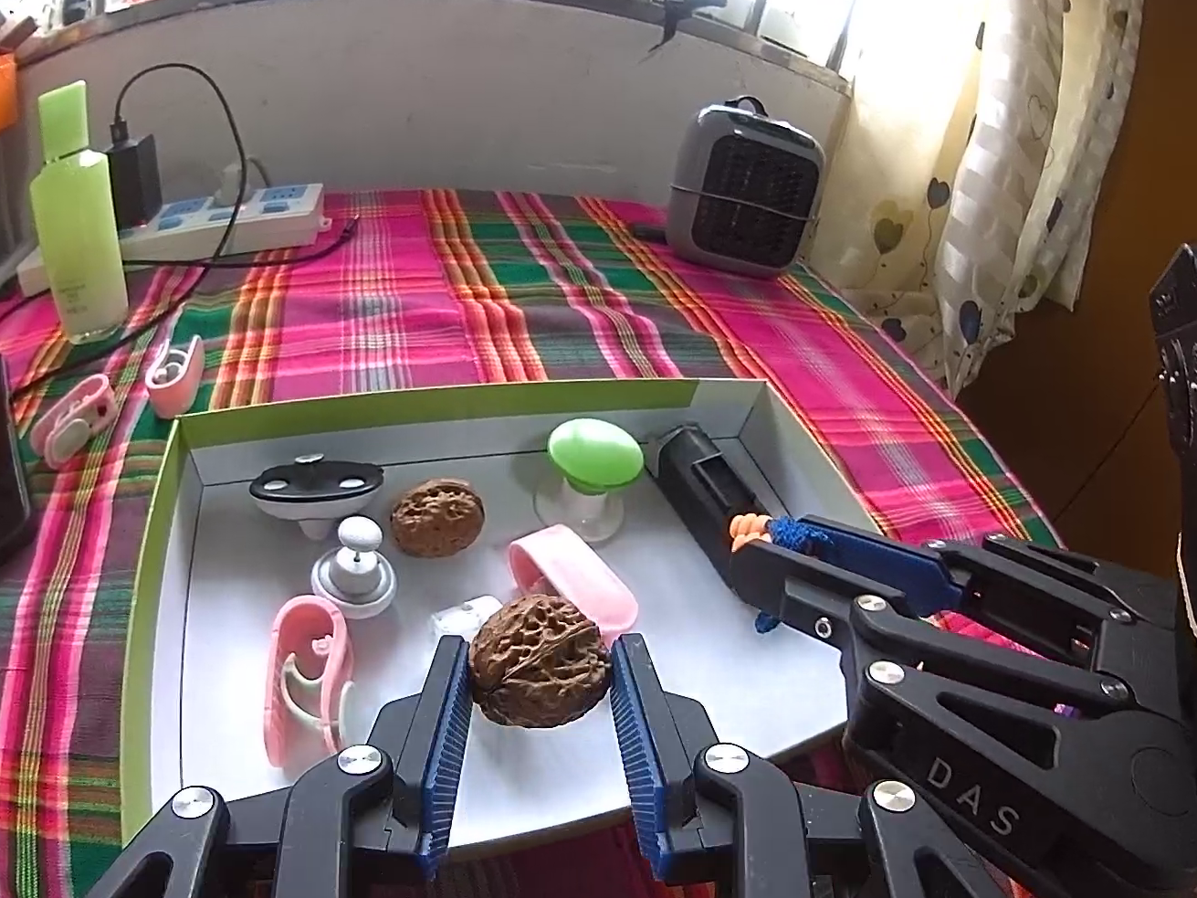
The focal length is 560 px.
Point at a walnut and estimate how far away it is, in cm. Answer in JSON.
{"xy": [537, 660], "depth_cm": 10.6}
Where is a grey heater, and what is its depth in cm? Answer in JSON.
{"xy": [750, 174], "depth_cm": 33.9}
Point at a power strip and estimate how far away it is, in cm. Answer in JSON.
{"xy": [283, 215], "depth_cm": 31.3}
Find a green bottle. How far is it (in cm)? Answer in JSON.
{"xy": [80, 285], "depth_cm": 21.4}
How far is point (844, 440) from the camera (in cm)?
27.3
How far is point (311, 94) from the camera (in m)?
0.390
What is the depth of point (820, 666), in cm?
17.8
